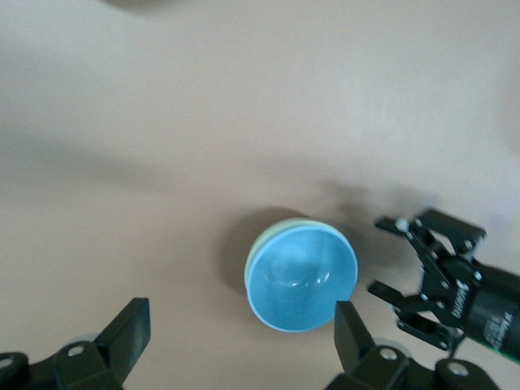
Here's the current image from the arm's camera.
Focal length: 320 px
Going 500 millimeters along the direction the fingers point: short of the blue bowl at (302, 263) still? True or false? false
What's the left-right separation from the fingertips to the blue bowl? [millimeters] Tell me briefly. That's 62 millimeters to the right.
